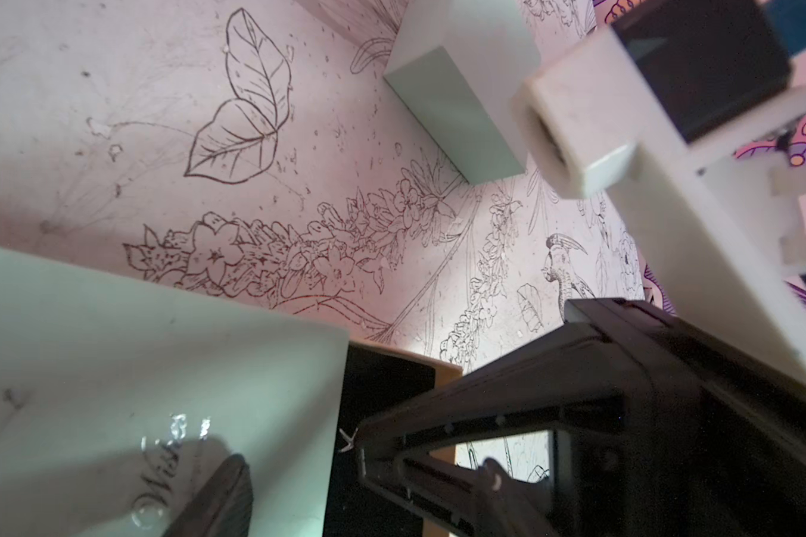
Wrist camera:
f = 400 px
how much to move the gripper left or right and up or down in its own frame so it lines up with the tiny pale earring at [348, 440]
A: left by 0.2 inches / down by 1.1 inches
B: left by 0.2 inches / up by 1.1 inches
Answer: A
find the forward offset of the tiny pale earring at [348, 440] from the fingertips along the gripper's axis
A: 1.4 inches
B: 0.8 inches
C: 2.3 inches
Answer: A
